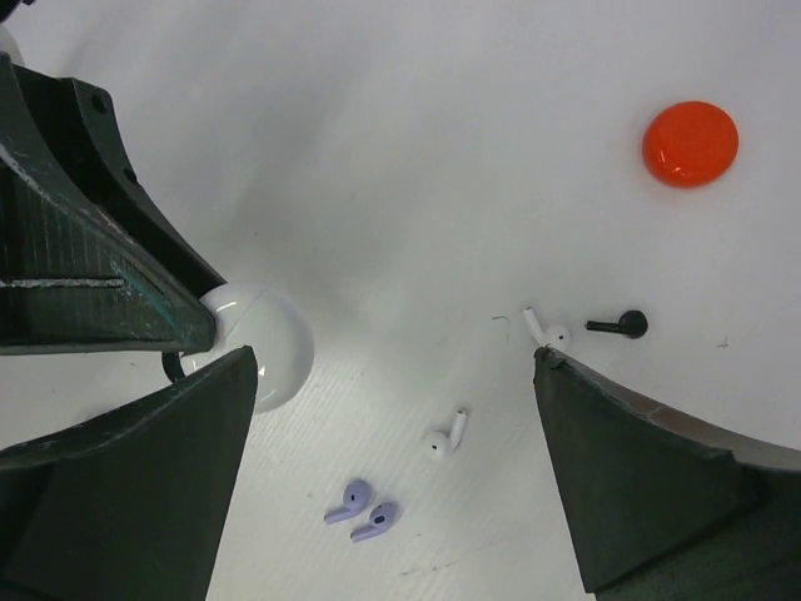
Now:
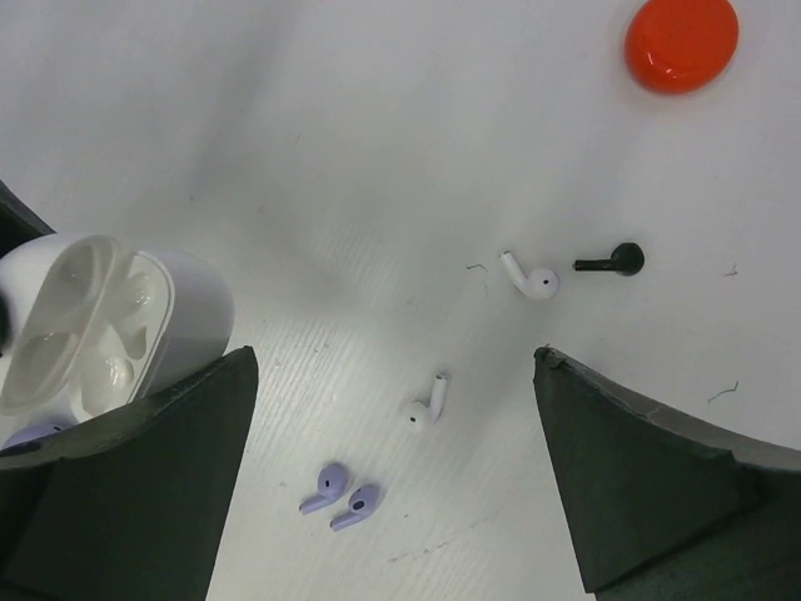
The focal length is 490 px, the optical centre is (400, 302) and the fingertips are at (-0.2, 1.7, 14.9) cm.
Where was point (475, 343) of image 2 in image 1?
[494, 385]
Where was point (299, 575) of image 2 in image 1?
[317, 580]
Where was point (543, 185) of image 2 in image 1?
[564, 254]
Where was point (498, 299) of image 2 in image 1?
[518, 348]
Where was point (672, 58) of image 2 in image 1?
[682, 158]
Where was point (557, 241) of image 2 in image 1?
[573, 303]
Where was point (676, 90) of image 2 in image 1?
[684, 185]
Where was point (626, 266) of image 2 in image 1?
[631, 330]
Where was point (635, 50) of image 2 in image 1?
[650, 148]
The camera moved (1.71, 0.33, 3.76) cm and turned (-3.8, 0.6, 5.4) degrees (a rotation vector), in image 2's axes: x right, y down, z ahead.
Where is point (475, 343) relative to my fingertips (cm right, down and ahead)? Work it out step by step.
Match in image 1: (494, 385)
Lens distortion: small
Corrected for the turn = (494, 385) rotated by (3.8, -0.6, -5.4) degrees = (494, 343)
Disparity in x = 494 - 475 = 19 px
Pixels from centre = 494 - 400 = 94 px
Depth = (focal length * move right - pixels from centre * move ahead) / disparity = (490 * 1.71 - 94 * 3.76) / 19 = (837.9 - 353.44) / 19 = 484.46 / 19 = 25.5 cm
Right of the camera = (x - centre x) * depth / focal length = (475 - 400) * 25.5 / 490 = 3.9 cm
Down from the camera = (y - centre y) * depth / focal length = (343 - 302) * 25.5 / 490 = 2.1 cm
From the fingertips = (right, down, depth) - fingertips = (3.9, 2.1, 25.5) - (-0.2, 1.7, 14.9) = (4.1, 0.4, 10.6) cm
Between the fingers? no
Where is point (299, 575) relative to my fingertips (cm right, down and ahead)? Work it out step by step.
Match in image 1: (317, 580)
Lens distortion: small
Corrected for the turn = (317, 580) rotated by (3.8, -0.6, -5.4) degrees = (339, 545)
Disparity in x = 339 - 299 = 40 px
Pixels from centre = 339 - 400 = -61 px
Depth = (focal length * move right - pixels from centre * move ahead) / disparity = (490 * 1.71 - (-61) * 3.76) / 40 = (837.9 - (-229.36)) / 40 = 1067.26 / 40 = 26.7 cm
Right of the camera ≈ -5.6 cm
Down from the camera ≈ 15.0 cm
From the fingertips = (right, down, depth) - fingertips = (-5.6, 15.0, 26.7) - (-0.2, 1.7, 14.9) = (-5.4, 13.3, 11.8) cm
Between the fingers? no
